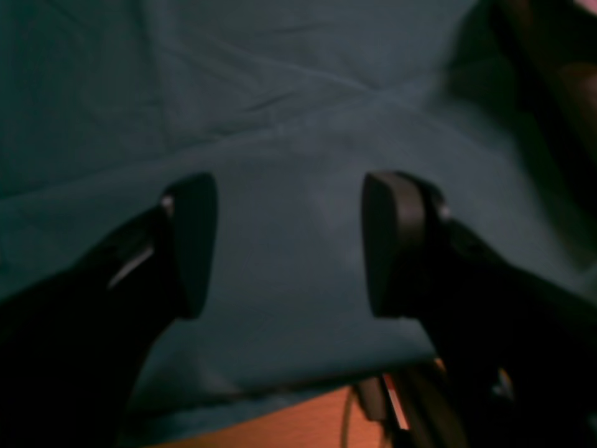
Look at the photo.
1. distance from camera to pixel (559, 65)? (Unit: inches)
7.1 in
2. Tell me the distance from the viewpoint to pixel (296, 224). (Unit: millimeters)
215 mm
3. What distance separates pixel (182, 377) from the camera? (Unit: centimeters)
22.0 cm
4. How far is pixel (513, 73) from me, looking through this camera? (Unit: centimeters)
19.9 cm
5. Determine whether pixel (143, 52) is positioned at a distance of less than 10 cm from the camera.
no
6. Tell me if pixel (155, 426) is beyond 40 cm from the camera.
no
